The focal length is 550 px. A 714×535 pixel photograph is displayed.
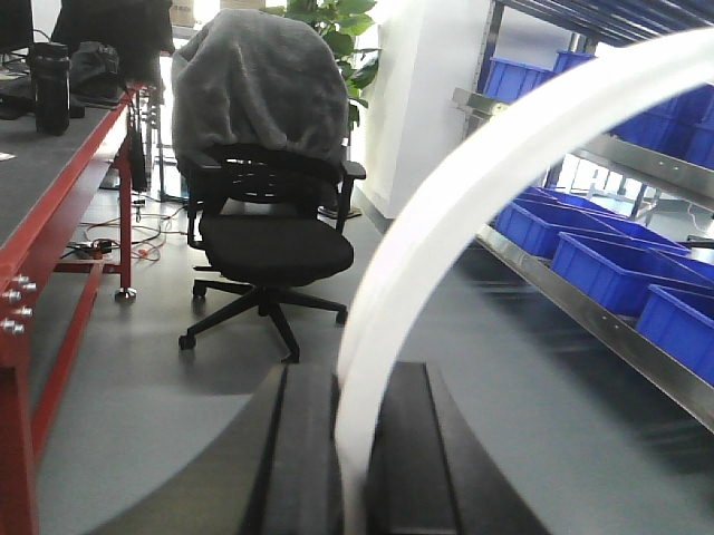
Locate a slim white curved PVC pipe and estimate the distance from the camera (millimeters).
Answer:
(469, 178), 80 millimeters

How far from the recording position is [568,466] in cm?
164.7

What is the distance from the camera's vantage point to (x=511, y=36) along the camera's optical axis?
2755 mm

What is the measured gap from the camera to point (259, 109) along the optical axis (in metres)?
2.02

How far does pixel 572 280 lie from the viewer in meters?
1.96

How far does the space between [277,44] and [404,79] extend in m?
1.01

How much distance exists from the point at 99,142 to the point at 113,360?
79.2 cm

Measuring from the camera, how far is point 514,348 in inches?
87.20

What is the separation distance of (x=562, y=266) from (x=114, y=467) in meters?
1.58

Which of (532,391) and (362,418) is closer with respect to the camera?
(362,418)

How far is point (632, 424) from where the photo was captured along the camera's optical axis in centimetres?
186.0

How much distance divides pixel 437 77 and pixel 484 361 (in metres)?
1.44

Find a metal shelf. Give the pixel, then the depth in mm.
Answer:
(581, 307), 1855 mm

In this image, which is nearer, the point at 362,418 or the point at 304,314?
the point at 362,418

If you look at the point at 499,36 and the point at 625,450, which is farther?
the point at 499,36

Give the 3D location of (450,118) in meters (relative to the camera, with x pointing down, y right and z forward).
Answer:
(-0.636, 0.540, 2.879)

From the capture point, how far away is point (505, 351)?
2180 mm

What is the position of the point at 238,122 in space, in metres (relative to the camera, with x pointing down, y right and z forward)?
(-0.436, -0.390, 2.026)

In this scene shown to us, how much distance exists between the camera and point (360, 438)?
0.09 meters
